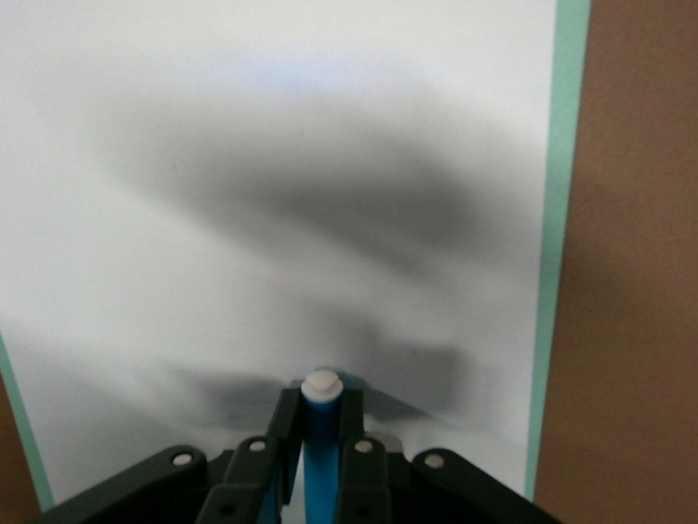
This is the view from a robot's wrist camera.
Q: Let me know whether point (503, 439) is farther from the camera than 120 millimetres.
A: yes
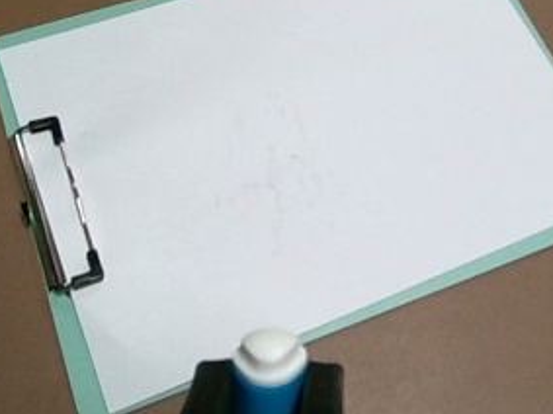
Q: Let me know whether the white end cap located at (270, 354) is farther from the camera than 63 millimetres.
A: yes
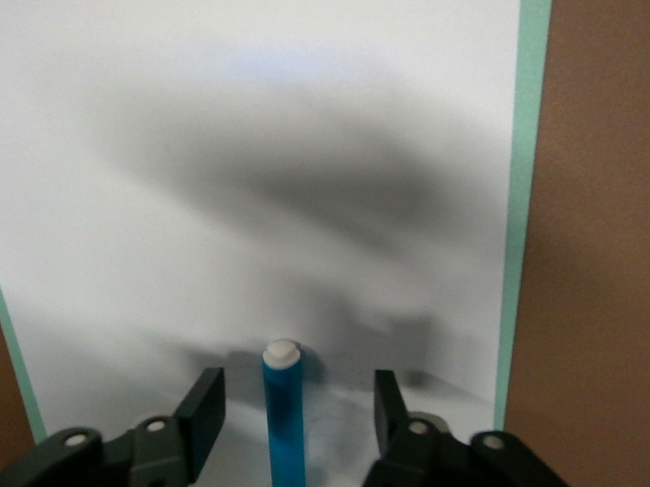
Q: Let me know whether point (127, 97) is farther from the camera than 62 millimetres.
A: yes
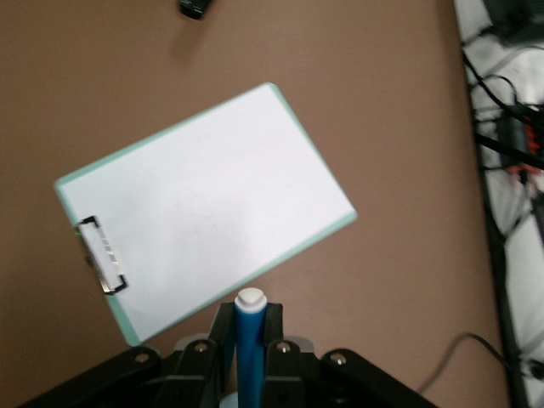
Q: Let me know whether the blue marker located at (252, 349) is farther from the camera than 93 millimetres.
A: yes
